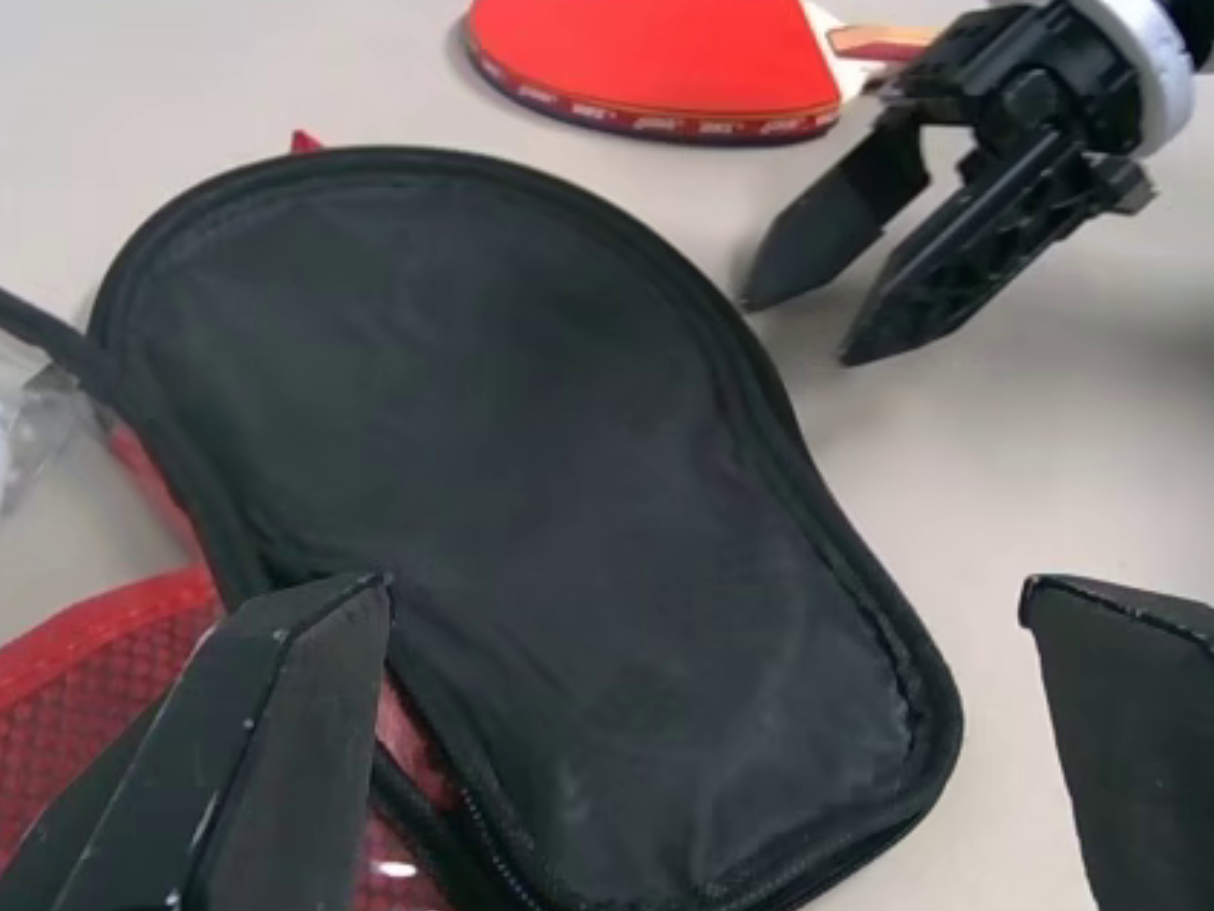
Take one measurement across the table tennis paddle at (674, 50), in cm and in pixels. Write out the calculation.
Physical size ~ 15.8 cm
Opposite edges: (465, 24), (868, 75)
Size in the image = sqrt((868 - 465)**2 + (75 - 24)**2) = 406 px
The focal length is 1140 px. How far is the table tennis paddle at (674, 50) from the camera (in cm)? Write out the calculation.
Depth = focal length * physical size / size in the image = 1140 * 15.8 / 406 = 44.4 cm
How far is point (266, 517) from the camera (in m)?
0.247
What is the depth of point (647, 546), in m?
0.260
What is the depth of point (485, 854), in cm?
20.1
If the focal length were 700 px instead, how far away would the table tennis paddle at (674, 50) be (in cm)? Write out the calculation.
Depth = focal length * physical size / size in the image = 700 * 15.8 / 406 = 27.2 cm
